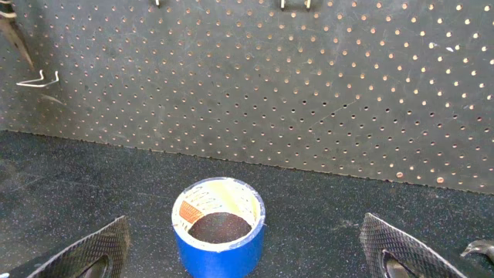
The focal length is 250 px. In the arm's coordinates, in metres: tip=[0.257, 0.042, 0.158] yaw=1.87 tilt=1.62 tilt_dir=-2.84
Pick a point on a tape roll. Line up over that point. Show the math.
Tape roll: pixel (218, 226)
Going straight down, the gripper lands: below the image
Gap right in the image ≈ -0.036 m
Gap up in the image ≈ 0.116 m
Image right, in the arm's axes = (cos(yaw), sin(yaw)) = (cos(1.87), sin(1.87)) = (-0.295, 0.956)
Image up, in the arm's axes = (-sin(yaw), cos(yaw)) = (-0.956, -0.295)
Move = gap right × image right + gap up × image up = -0.036 × (-0.295, 0.956) + 0.116 × (-0.956, -0.295) = (-0.100, -0.069) m
Goal = tip + move = (0.257, 0.042) + (-0.100, -0.069) = (0.157, -0.027) m
Distance to move = √((-0.100)² + (-0.069)²) = 0.121 m
Lined up before the move (within 0.02 m)? 0.121 ≥ 0.02, so no
